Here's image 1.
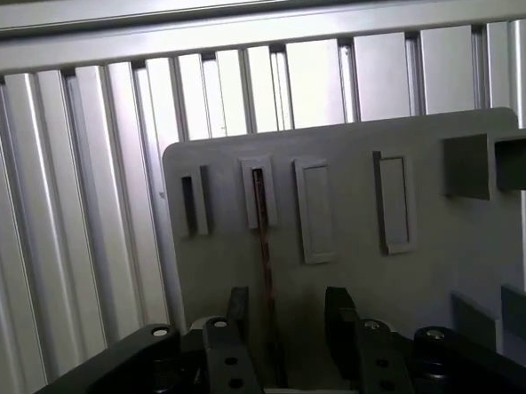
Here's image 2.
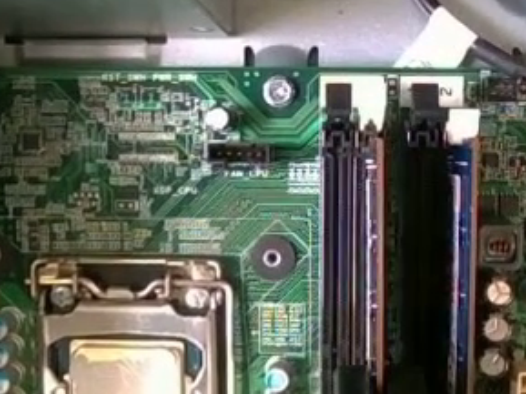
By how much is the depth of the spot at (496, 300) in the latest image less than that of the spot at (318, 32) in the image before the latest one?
2.8 cm
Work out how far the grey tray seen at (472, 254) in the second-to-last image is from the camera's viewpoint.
20.9 cm
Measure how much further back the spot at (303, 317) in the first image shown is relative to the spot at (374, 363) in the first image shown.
12.0 cm
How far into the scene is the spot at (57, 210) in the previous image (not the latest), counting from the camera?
20.3 cm
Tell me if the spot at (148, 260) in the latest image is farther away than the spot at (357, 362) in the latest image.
yes
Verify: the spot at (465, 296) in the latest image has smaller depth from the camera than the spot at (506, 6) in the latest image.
yes
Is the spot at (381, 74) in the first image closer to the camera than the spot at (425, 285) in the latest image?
no
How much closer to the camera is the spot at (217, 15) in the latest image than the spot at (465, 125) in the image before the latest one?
3.3 cm
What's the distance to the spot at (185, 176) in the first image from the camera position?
18.4 cm
